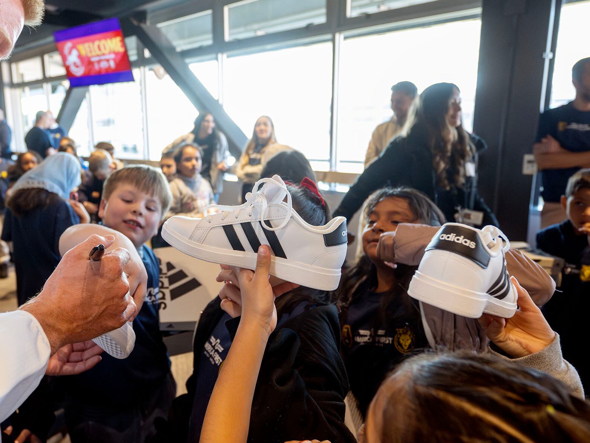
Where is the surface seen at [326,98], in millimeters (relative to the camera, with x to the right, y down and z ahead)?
(365, -1744, 6431)

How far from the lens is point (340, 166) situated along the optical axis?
21.8ft

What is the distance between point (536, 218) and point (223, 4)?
518 centimetres

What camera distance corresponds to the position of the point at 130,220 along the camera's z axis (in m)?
1.98

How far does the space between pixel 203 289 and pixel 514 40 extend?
3.42m

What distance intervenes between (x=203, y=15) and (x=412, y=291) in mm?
7409

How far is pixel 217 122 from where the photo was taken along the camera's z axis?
6.85 m

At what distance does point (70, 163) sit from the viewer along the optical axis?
3.15m

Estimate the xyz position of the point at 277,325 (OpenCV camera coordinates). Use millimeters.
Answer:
(-60, 274, 1204)

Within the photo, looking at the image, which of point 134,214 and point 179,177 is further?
point 179,177

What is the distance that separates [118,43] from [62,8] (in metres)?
1.60

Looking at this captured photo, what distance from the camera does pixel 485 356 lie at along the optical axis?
81 centimetres

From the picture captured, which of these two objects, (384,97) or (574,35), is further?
(384,97)

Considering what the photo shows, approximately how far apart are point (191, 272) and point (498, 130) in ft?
10.2

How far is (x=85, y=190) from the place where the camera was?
3.92 meters

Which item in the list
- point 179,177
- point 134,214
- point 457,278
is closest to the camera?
point 457,278

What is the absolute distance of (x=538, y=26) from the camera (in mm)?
4079

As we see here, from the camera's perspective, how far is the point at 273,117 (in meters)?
7.09

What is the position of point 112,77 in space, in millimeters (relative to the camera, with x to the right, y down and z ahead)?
(-3079, -2430, 6903)

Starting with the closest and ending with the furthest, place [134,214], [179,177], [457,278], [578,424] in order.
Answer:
1. [578,424]
2. [457,278]
3. [134,214]
4. [179,177]

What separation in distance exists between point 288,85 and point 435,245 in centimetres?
611

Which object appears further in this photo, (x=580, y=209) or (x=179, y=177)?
(x=179, y=177)

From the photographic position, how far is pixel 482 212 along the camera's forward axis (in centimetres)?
300
